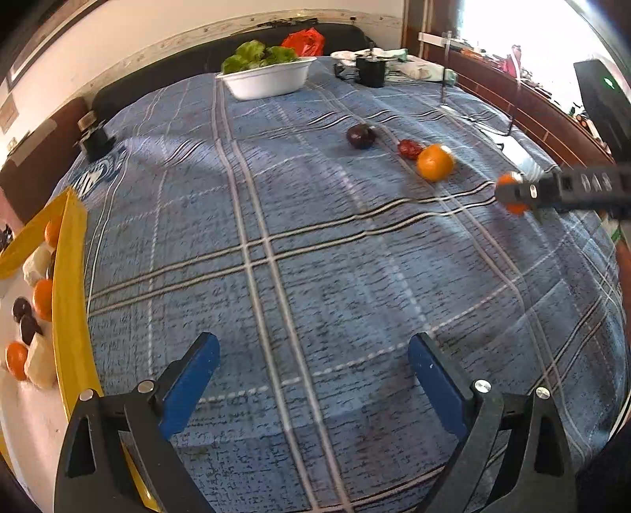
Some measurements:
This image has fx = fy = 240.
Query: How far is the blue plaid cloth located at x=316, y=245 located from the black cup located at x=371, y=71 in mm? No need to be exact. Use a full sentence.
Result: From the blue plaid cloth located at x=316, y=245 to the black cup located at x=371, y=71 it is 375 mm.
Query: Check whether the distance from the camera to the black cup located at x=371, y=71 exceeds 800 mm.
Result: No
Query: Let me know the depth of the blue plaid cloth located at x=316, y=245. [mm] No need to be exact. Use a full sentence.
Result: The range from the camera to the blue plaid cloth located at x=316, y=245 is 151 mm.
